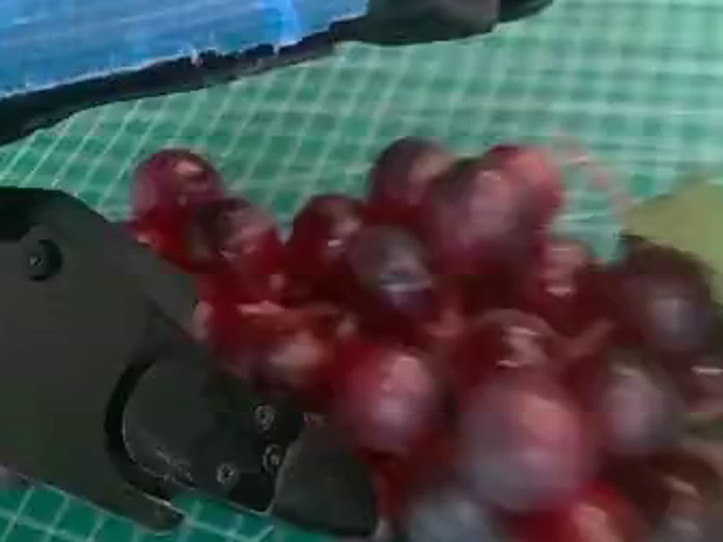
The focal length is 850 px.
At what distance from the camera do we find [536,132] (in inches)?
8.60

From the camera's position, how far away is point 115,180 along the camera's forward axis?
9.52 inches

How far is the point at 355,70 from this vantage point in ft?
0.817

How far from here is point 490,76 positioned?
235 mm

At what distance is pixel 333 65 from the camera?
0.252 metres

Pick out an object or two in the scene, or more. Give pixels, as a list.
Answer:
- grapes (488, 359)

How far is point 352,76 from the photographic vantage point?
0.248 metres

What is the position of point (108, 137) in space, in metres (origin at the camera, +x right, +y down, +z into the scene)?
(-0.076, -0.041, 0.254)

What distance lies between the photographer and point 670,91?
21.8 centimetres

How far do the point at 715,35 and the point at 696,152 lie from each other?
0.148 ft

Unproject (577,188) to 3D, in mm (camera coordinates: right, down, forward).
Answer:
(52, -20, 203)

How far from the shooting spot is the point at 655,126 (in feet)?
0.694
